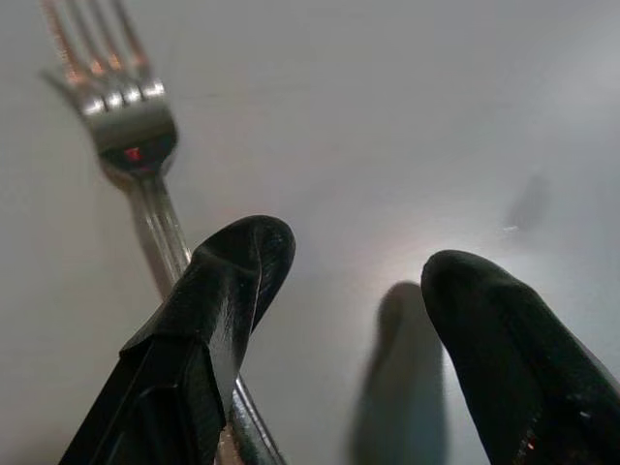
measured distance the fork at (131, 126) to point (118, 303)	51mm
point (363, 167)–point (167, 184) distance	60mm
sensor-to-fork at (131, 126) distance	114mm
depth reading for point (325, 192)	120mm
camera-to-point (447, 294) distance	92mm
